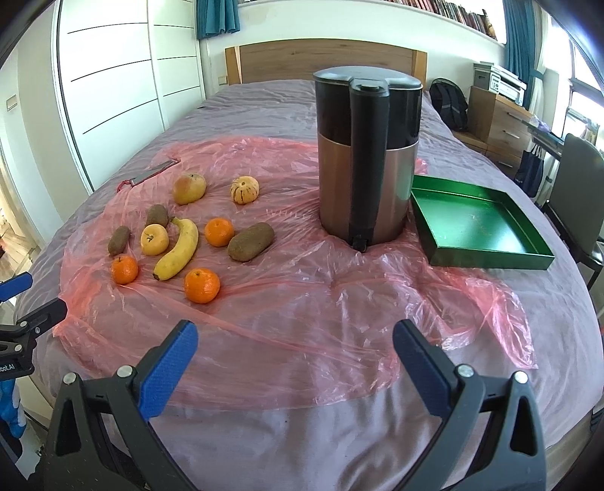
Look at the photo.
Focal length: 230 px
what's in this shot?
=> A bedroom with assorted fruit, a tall black-and-copper appliance with a handle, and a green tray set out on a bed partly covered by a pink plastic sheet, with gripper jaws in the foreground.
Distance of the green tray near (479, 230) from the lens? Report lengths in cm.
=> 32.2 cm
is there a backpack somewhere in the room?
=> Yes, a black one.
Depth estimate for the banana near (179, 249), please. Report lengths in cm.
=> 31.5 cm
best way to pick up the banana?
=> Grip it gently across the middle so it doesn't bruise.
